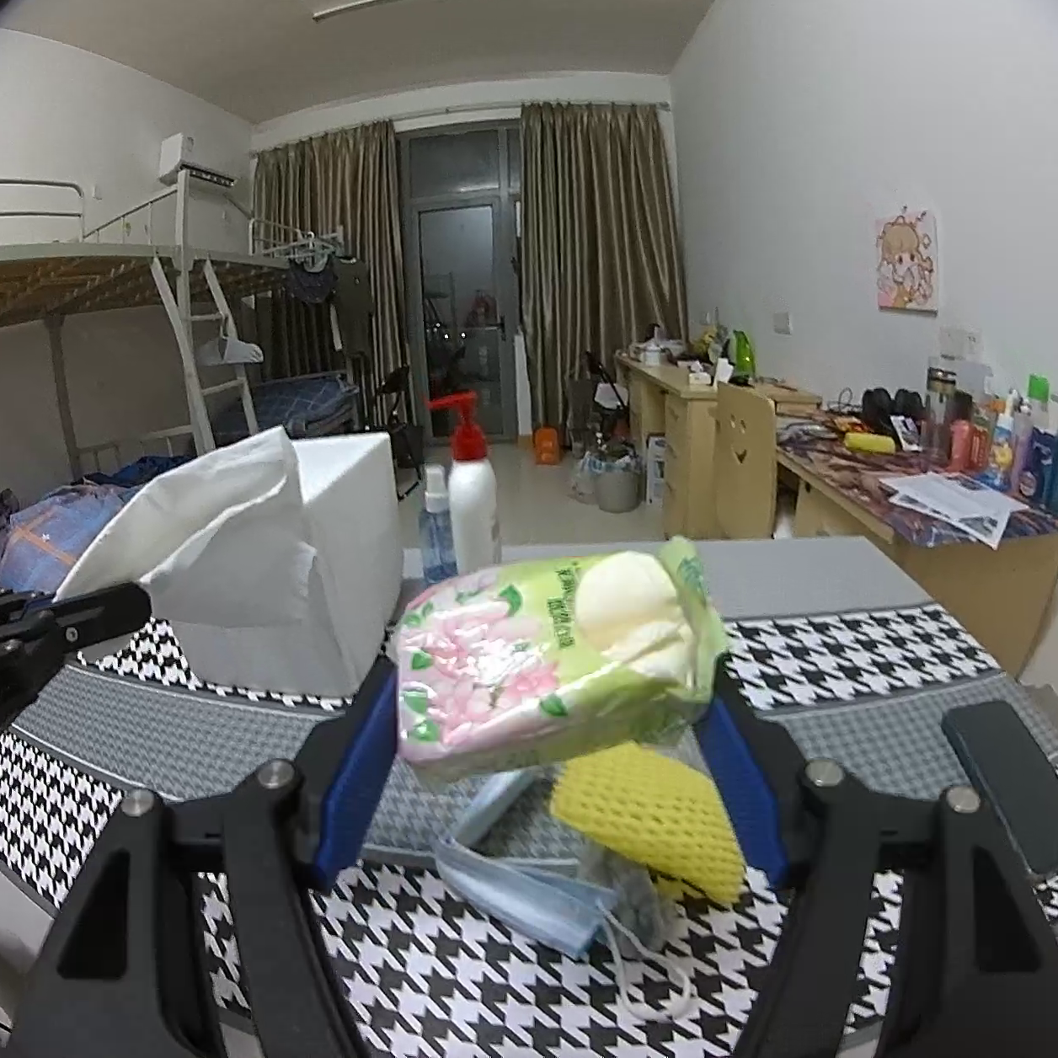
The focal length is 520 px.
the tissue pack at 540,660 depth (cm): 11
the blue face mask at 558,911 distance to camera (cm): 19
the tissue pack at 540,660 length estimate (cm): 7
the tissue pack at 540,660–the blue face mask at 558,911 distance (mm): 164
